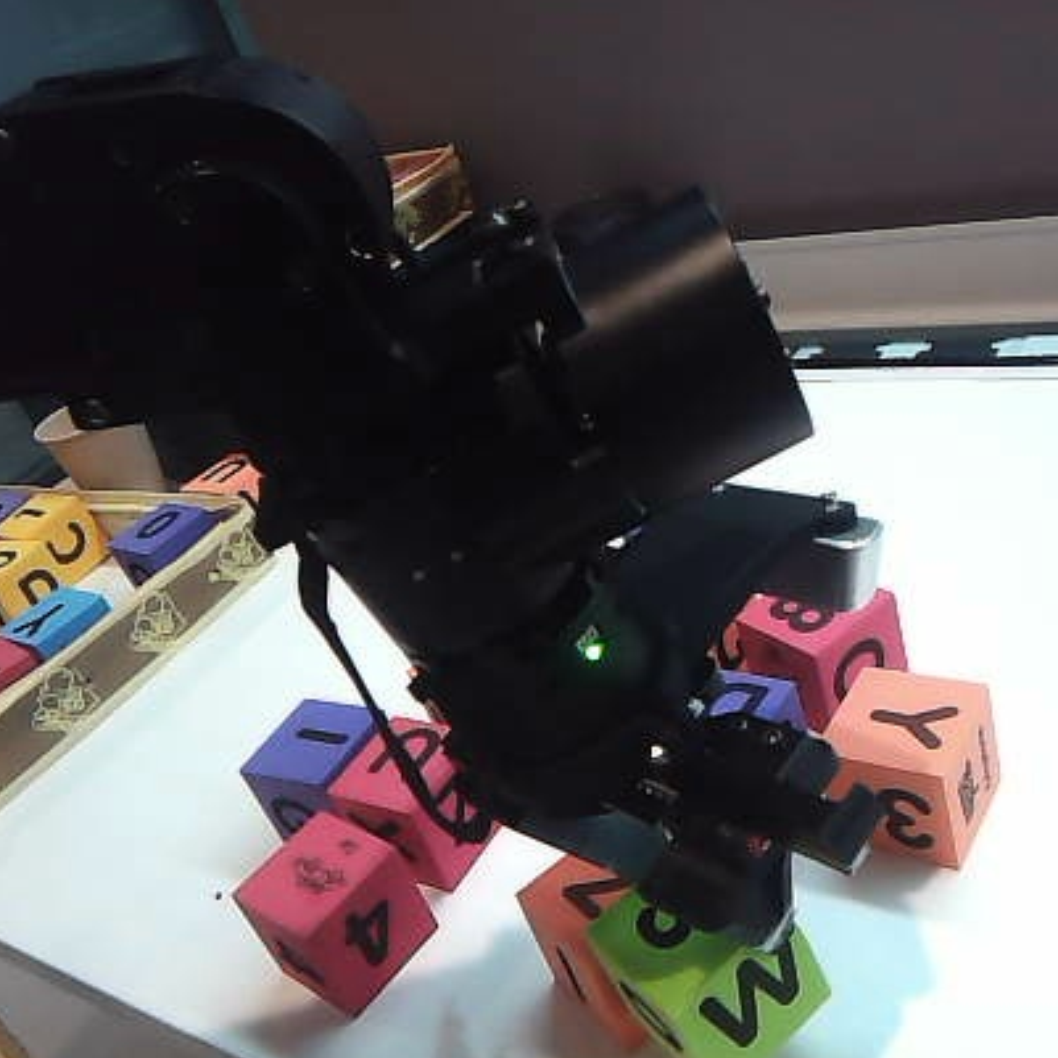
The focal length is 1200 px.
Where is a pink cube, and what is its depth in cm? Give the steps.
Pixel: (333, 903)
Endpoints: (279, 850), (398, 970)
Span in the image = √((398 - 279)² + (970 - 850)²) = 169 px
Physical span ≈ 6.9 cm
Distance from the camera = focal length · physical span / span in the image = 1200 · 6.9 / 169 = 49.0 cm
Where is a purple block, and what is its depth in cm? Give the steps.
Pixel: (175, 526)
Endpoints: (122, 564), (202, 508)
Span in the image = √((202 - 122)² + (564 - 508)²) = 98 px
Physical span ≈ 6.2 cm
Distance from the camera = focal length · physical span / span in the image = 1200 · 6.2 / 98 = 75.9 cm
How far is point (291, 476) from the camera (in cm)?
25.0
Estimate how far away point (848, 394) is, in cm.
77.3
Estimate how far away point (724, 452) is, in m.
0.253
